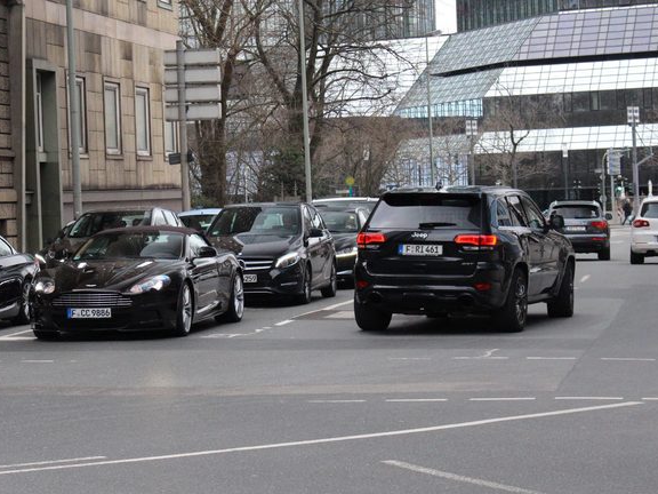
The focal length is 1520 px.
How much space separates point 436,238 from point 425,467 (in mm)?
9074

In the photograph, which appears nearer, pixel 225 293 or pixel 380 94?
pixel 225 293

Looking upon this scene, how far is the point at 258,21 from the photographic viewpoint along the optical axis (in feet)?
162

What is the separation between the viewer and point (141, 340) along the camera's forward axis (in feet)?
59.4

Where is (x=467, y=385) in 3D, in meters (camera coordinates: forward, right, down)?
(12.53, 1.14, 1.14)

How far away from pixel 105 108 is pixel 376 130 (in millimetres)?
23527

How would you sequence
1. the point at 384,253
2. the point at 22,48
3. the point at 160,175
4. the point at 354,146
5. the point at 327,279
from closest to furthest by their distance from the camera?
the point at 384,253 → the point at 327,279 → the point at 22,48 → the point at 160,175 → the point at 354,146

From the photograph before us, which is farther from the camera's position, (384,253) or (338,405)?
(384,253)

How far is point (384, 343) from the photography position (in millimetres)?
16866

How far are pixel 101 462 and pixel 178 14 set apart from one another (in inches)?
1604

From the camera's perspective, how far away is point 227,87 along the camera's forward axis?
49.8 m

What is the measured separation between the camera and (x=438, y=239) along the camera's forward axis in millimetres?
17324

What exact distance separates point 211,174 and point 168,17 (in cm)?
842

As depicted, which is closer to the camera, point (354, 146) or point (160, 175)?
point (160, 175)

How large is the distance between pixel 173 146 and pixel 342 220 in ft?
57.0

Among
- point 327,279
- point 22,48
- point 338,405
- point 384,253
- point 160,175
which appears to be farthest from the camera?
point 160,175

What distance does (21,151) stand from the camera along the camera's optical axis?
1391 inches

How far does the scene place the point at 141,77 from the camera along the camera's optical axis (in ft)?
142

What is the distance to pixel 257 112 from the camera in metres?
53.1

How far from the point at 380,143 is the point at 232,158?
837 cm

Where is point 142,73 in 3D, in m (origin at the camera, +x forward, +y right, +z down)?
(43.42, -5.34, -4.95)

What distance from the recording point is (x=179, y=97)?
33409 mm

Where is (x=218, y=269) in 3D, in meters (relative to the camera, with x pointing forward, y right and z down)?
(19.74, -1.43, 0.29)
